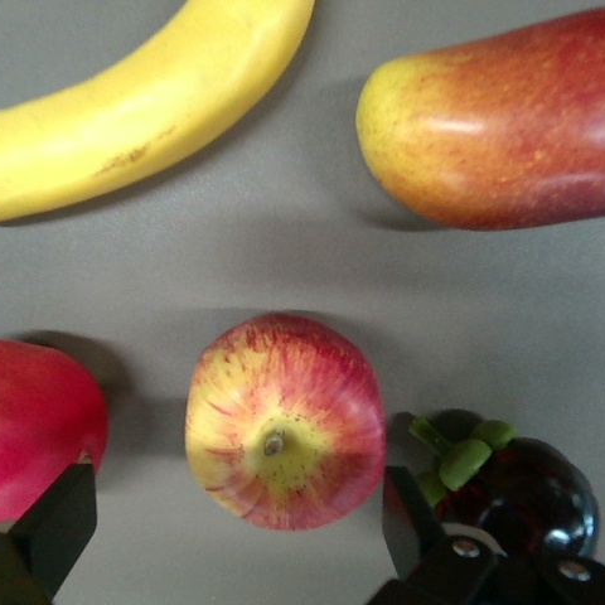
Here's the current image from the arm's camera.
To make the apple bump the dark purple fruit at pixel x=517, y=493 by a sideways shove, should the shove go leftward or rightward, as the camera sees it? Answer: Rightward
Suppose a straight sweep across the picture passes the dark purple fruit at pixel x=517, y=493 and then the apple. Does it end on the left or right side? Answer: Left
